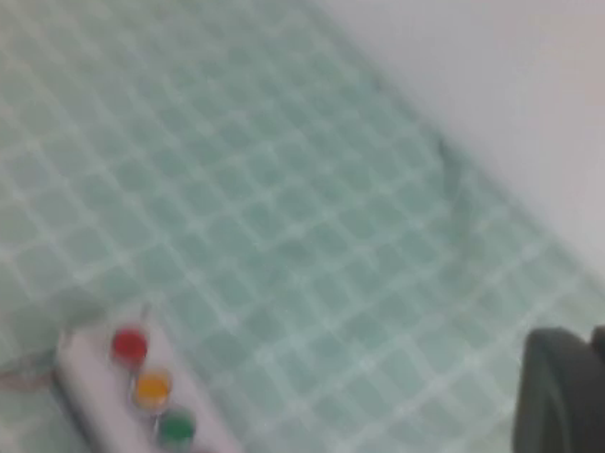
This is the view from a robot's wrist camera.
The spot at (252, 256) has a depth from the camera of 75.1 cm.
From the viewpoint of this photo, the spot at (381, 430) is 67.4 cm away.
The range from the camera to the spot at (559, 443) is 6.5 cm.
From the look of it, the spot at (361, 393) is 69.1 cm from the camera.
When the spot at (422, 126) and the spot at (581, 137) are compared by camera distance, the farther is the spot at (422, 126).
The distance from the camera to the spot at (567, 253) is 85.7 cm.
